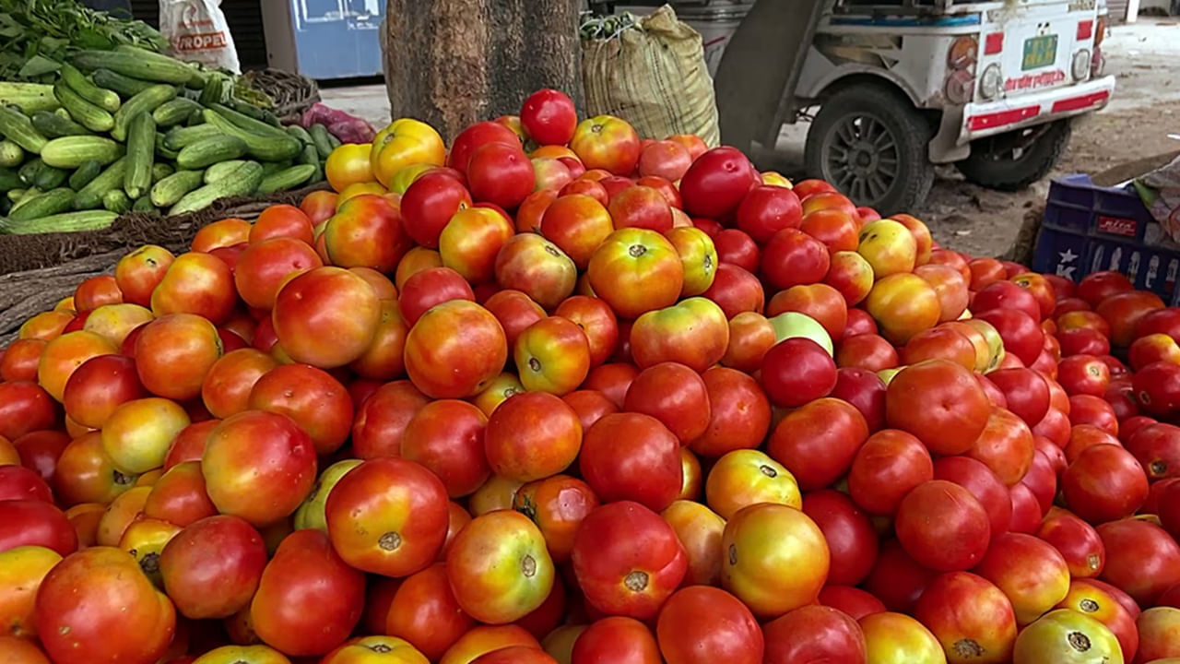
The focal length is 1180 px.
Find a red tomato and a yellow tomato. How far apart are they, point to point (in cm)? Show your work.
Red tomato: at (307, 597), depth ≈ 72.3 cm
Yellow tomato: at (375, 652), depth ≈ 71.3 cm
Difference across the image ≈ 5.4 cm
Depth difference = 72.3 − 71.3 = 1.0 cm
Total distance = √(difference across the image² + depth difference²) = √(5.4² + 1.0²) = 5.5 cm
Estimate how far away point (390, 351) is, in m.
0.83
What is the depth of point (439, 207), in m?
0.86
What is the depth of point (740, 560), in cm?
73.9
